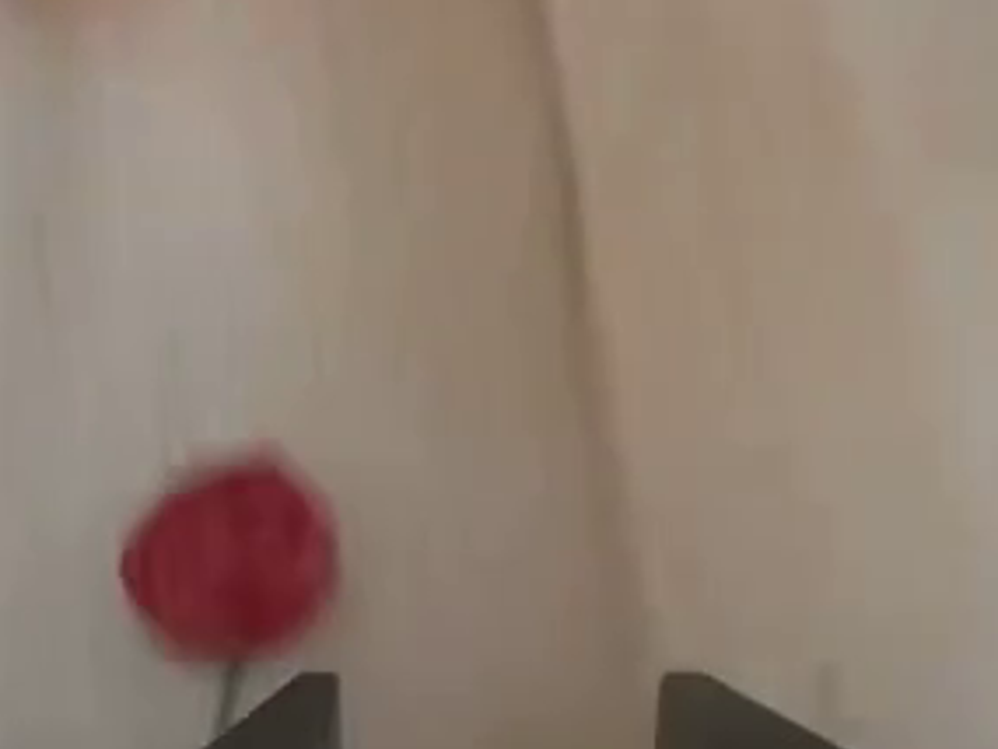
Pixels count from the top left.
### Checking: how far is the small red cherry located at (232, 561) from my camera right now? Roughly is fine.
0.13 meters

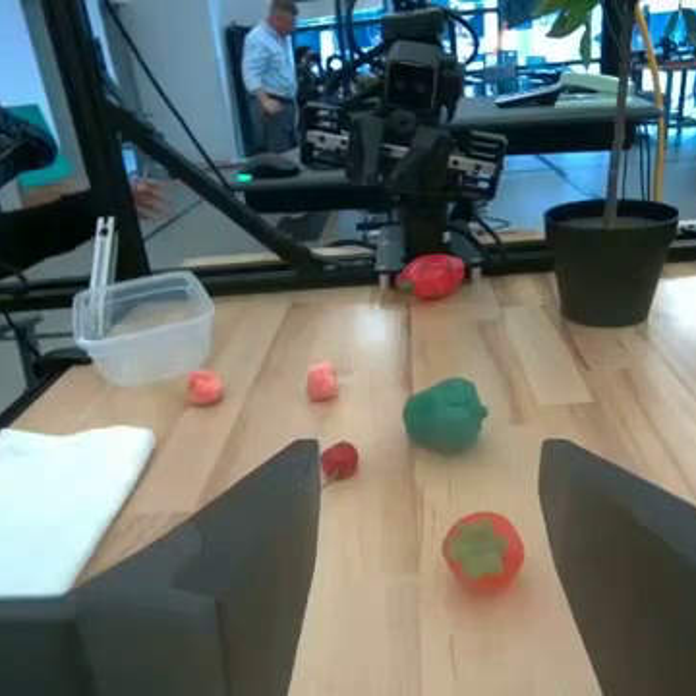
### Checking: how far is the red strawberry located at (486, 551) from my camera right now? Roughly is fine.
0.30 meters

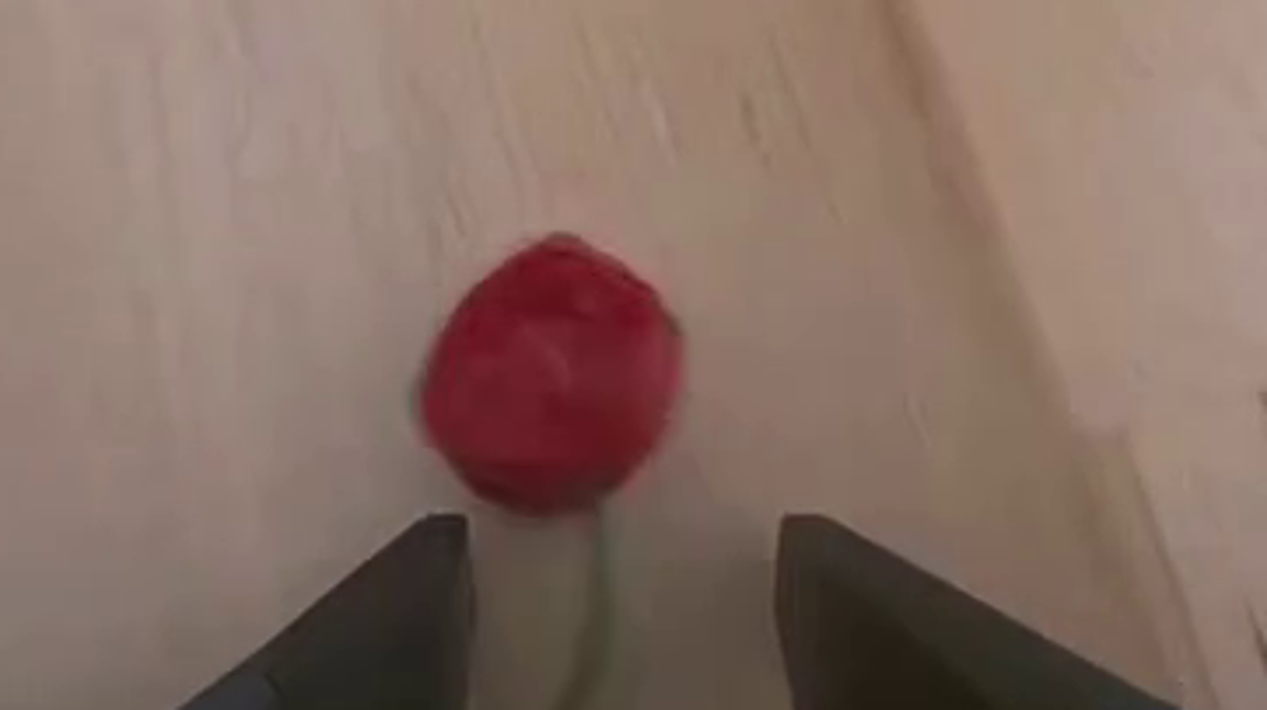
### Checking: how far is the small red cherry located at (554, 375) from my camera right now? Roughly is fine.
0.10 meters

